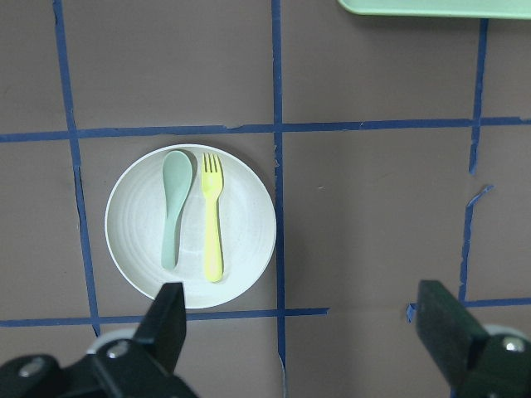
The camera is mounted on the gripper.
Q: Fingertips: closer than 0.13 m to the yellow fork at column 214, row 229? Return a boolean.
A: False
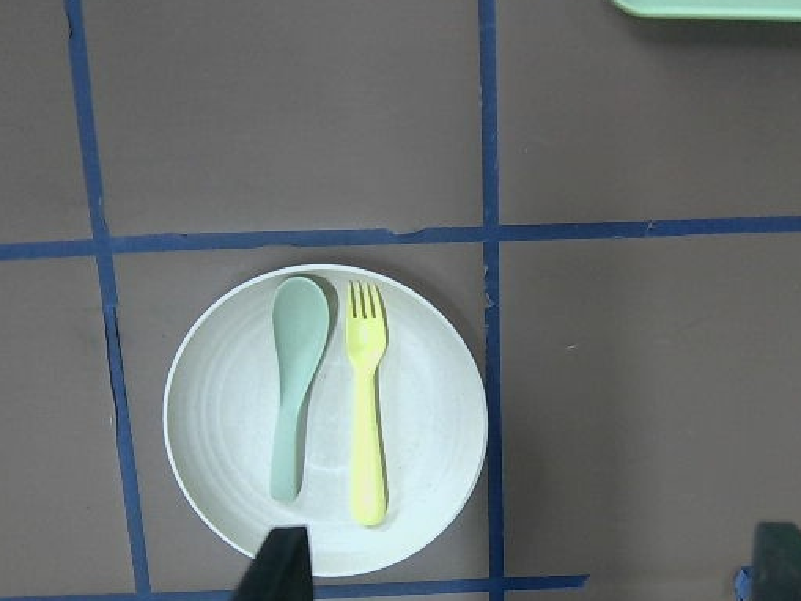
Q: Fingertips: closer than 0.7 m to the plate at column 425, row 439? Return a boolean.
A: True
